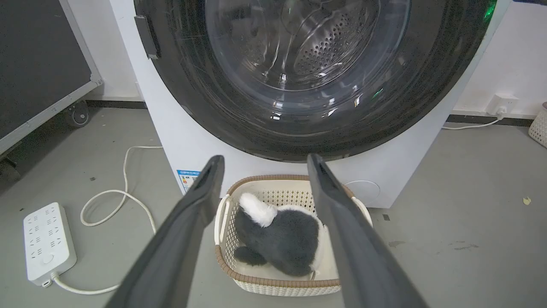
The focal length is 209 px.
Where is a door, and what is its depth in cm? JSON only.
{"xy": [239, 124], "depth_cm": 39.4}
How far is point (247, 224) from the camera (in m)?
0.480
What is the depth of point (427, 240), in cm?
54.9
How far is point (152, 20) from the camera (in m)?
0.294
